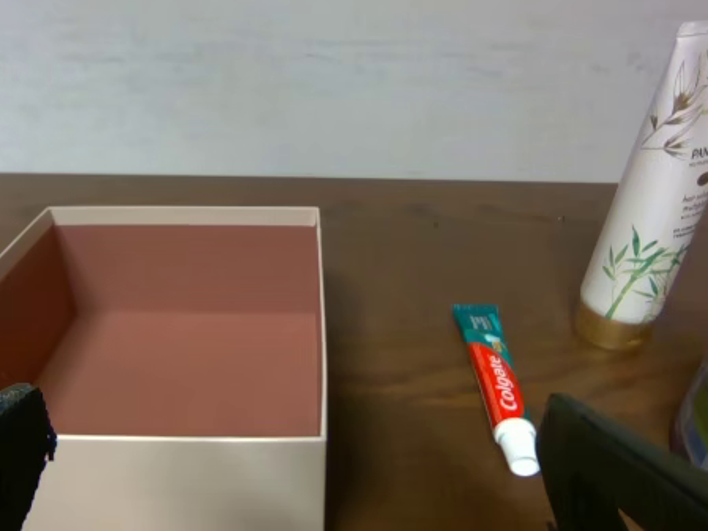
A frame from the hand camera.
Viewing this photo on a small screen that starts at the top and scrolls down, which of the toothpaste tube at column 476, row 317 or the white leaf-printed tube at column 688, row 128 comes into view last?
(A) the toothpaste tube
(B) the white leaf-printed tube
Answer: (A)
Reading the picture like a line of English text, which of the toothpaste tube at column 476, row 317 or the white leaf-printed tube at column 688, row 128 would you reach last?
(A) the toothpaste tube
(B) the white leaf-printed tube
Answer: (B)
Which side of the white leaf-printed tube at column 688, row 128 do I nudge, left or right, so it ends up farther from the middle of the image?
(A) right
(B) left
Answer: (B)
